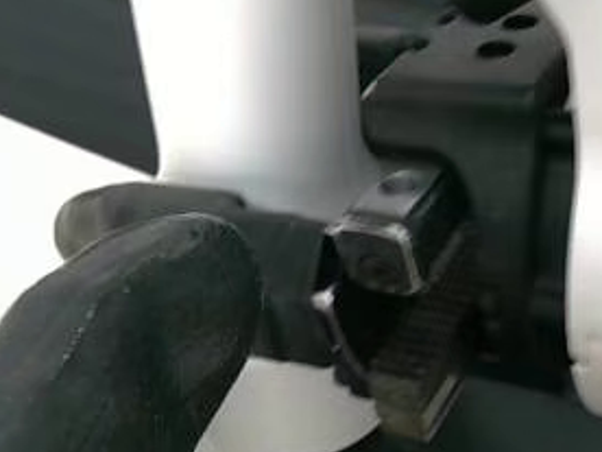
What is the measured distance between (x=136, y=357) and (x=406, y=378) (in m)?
0.05

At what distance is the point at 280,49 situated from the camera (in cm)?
13.6

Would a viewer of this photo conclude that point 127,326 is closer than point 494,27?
Yes

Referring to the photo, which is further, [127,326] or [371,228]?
[371,228]

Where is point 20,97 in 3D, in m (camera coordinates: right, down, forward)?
(-0.101, -0.047, 0.341)

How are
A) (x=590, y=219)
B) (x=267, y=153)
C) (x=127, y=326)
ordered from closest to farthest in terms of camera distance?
(x=127, y=326) → (x=590, y=219) → (x=267, y=153)

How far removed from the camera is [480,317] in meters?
0.13

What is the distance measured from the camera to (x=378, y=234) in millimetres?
113

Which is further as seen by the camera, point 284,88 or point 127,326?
point 284,88

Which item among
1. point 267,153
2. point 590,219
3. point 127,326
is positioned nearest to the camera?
point 127,326

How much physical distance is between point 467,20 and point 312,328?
54 millimetres

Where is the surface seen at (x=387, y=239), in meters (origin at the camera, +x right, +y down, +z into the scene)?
(0.011, 0.002, 0.113)

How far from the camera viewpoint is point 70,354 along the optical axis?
69 millimetres

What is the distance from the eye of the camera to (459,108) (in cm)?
12.1

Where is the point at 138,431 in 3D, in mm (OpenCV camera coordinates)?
(-13, 16, 74)

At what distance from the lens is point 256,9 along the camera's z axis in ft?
0.44

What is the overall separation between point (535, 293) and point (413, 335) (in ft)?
0.06

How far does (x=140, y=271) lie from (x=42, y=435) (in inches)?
0.75

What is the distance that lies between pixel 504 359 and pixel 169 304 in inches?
2.49

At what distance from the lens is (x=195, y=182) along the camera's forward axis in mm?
150

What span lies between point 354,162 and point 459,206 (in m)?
0.03

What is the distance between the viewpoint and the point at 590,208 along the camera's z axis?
0.357 ft

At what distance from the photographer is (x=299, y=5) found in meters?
0.13
